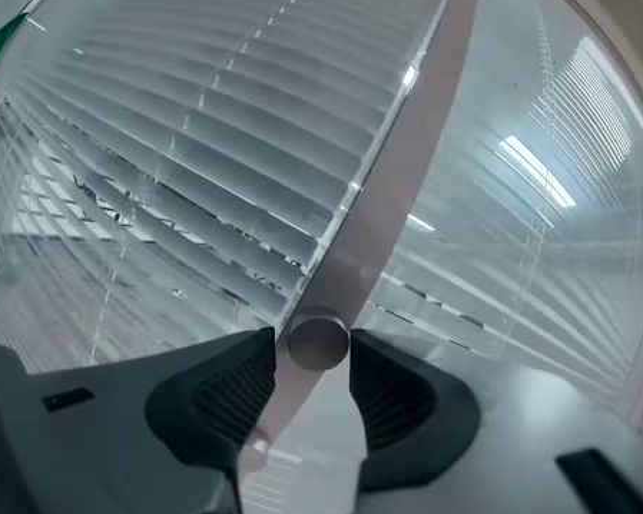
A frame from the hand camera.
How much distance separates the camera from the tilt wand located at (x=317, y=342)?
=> It's 11.0 centimetres away.
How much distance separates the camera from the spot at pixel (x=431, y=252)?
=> It's 17.9 centimetres away.
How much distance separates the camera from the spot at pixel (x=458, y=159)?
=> It's 17.2 centimetres away.
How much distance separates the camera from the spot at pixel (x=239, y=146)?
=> It's 15.2 centimetres away.
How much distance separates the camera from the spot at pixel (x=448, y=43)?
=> It's 11.4 centimetres away.
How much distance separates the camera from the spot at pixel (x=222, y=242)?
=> It's 16.1 centimetres away.
